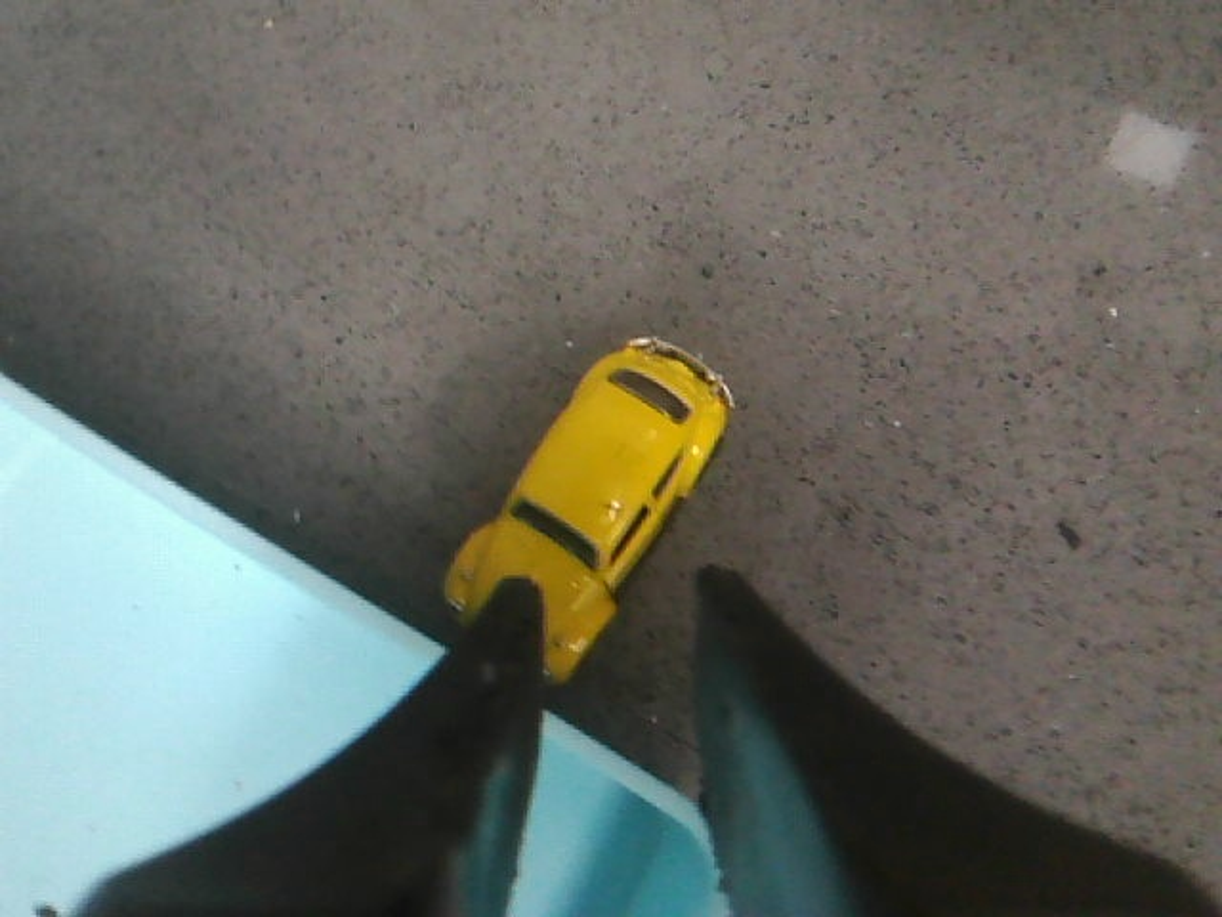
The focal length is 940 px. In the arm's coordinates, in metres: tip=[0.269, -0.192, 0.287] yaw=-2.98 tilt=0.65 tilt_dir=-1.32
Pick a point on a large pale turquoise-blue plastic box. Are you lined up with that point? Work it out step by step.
Large pale turquoise-blue plastic box: at (184, 667)
Where the gripper would land, going straight down: (628, 698)
Error right in the picture ≈ -0.131 m
Error up in the picture ≈ 0.006 m
Picture right, in the arm's axes = (cos(yaw), sin(yaw)) = (cos(-2.98), sin(-2.98)) = (-0.987, -0.161)
Picture up, in the arm's axes = (-sin(yaw), cos(yaw)) = (0.161, -0.987)
Move = error right × picture right + error up × picture up = -0.131 × (-0.987, -0.161) + 0.006 × (0.161, -0.987) = (0.130, 0.015) m
Goal = tip + move = (0.269, -0.192) + (0.130, 0.015) = (0.399, -0.177) m
Distance to move = √(0.130² + 0.015²) = 0.131 m
Lined up (within 0.02 m)? 0.131 ≥ 0.02, so no
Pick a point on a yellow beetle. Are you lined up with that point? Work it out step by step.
Yellow beetle: at (634, 438)
Where the gripper would land, going straight down: (628, 698)
Error right in the picture ≈ 0.000 m
Error up in the picture ≈ 0.070 m
Picture right, in the arm's axes = (cos(yaw), sin(yaw)) = (cos(-2.98), sin(-2.98)) = (-0.987, -0.161)
Picture up, in the arm's axes = (-sin(yaw), cos(yaw)) = (0.161, -0.987)
Move = error right × picture right + error up × picture up = 0.000 × (-0.987, -0.161) + 0.070 × (0.161, -0.987) = (0.011, -0.069) m
Goal = tip + move = (0.269, -0.192) + (0.011, -0.069) = (0.280, -0.261) m
Distance to move = √(0.011² + (-0.069)²) = 0.070 m
Lined up (within 0.02 m)? 0.070 ≥ 0.02, so no
